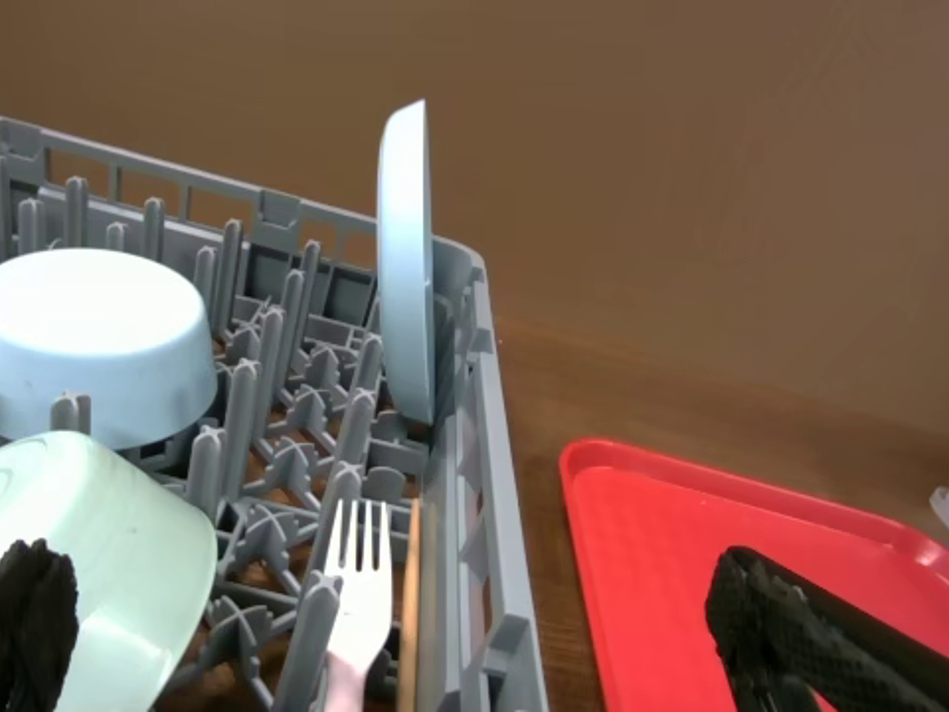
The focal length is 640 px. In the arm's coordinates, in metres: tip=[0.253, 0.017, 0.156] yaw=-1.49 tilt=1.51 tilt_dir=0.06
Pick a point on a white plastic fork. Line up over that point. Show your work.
White plastic fork: pixel (362, 622)
Where the gripper would land: below the picture
Error right in the picture ≈ 0.019 m
Error up in the picture ≈ 0.077 m
Picture right, in the arm's axes = (cos(yaw), sin(yaw)) = (cos(-1.49), sin(-1.49)) = (0.081, -0.997)
Picture up, in the arm's axes = (-sin(yaw), cos(yaw)) = (0.997, 0.081)
Move = error right · picture right + error up · picture up = 0.019 · (0.081, -0.997) + 0.077 · (0.997, 0.081) = (0.078, -0.013) m
New position = tip + move = (0.253, 0.017) + (0.078, -0.013) = (0.331, 0.004) m
Distance to move = √(0.078² + (-0.013)²) = 0.079 m
Lined up already (within 0.02 m)? 0.079 ≥ 0.02, so no
